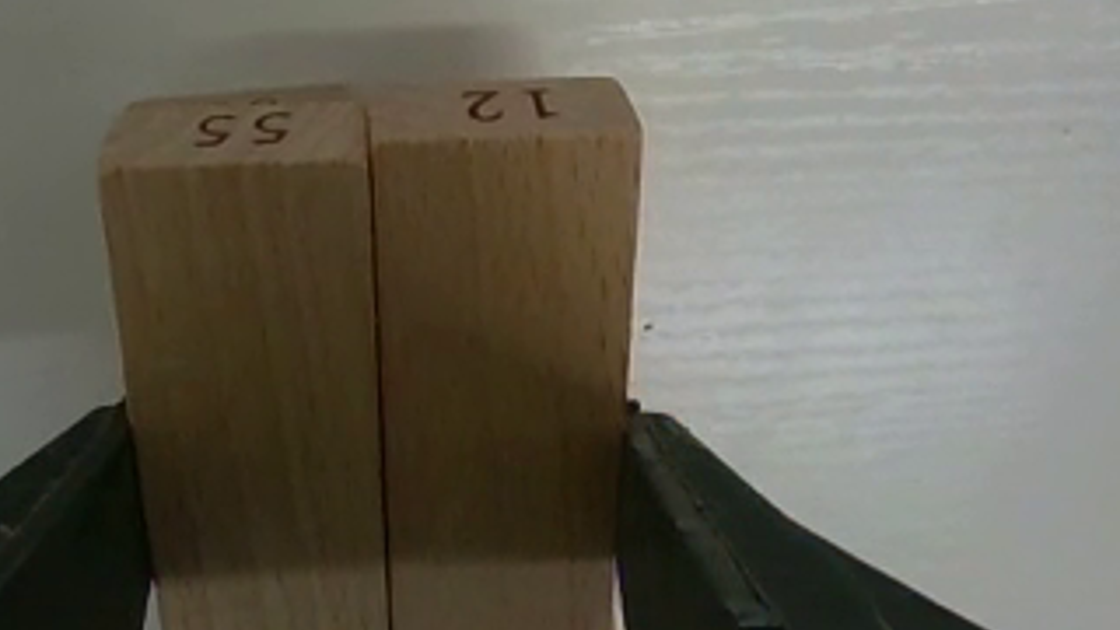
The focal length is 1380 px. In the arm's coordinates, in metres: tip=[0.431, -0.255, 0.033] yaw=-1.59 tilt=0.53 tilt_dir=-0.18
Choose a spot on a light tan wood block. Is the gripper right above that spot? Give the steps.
Light tan wood block: at (239, 250)
Spot straight below the gripper: (381, 442)
Offset right in the picture: about -0.013 m
Offset up in the picture: about 0.026 m
Picture right, in the arm's axes = (cos(yaw), sin(yaw)) = (cos(-1.59), sin(-1.59)) = (-0.019, -1.000)
Picture up, in the arm's axes = (-sin(yaw), cos(yaw)) = (1.000, -0.019)
Move = offset right * picture right + offset up * picture up = -0.013 * (-0.019, -1.000) + 0.026 * (1.000, -0.019) = (0.026, 0.013) m
New position = tip + move = (0.431, -0.255) + (0.026, 0.013) = (0.457, -0.242) m
Distance to move = sqrt(0.026^2 + 0.013^2) = 0.029 m
Lined up (within 0.02 m)? 0.029 >= 0.02, so no
